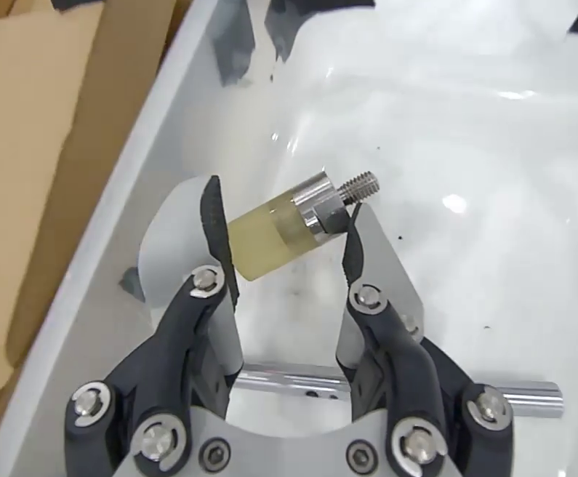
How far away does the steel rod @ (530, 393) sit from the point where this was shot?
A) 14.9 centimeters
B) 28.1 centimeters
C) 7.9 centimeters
A
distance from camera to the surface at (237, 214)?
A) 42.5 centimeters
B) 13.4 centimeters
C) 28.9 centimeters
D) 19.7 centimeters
D
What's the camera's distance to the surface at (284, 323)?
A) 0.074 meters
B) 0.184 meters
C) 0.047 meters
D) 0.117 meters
B
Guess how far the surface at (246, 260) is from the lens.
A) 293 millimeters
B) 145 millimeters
B
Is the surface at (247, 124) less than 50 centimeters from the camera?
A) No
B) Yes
B
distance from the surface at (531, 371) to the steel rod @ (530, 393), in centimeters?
0.9 centimeters
